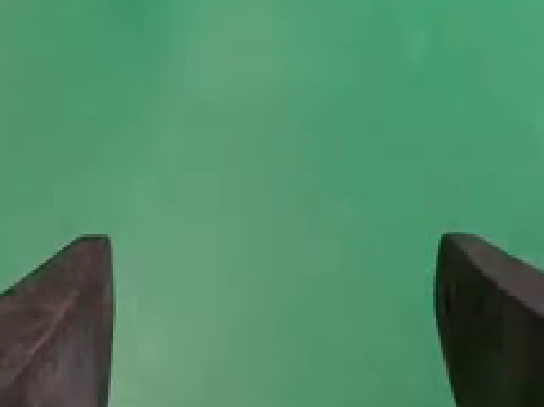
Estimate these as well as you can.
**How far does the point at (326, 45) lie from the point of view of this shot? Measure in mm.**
Roughly 267 mm.

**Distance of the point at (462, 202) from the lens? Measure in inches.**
Roughly 9.6 in.

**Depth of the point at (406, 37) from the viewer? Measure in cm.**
Roughly 27.1 cm.

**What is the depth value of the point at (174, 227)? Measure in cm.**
Roughly 23.1 cm.

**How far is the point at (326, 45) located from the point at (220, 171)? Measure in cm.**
Roughly 5.8 cm.

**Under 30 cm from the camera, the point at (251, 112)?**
Yes.

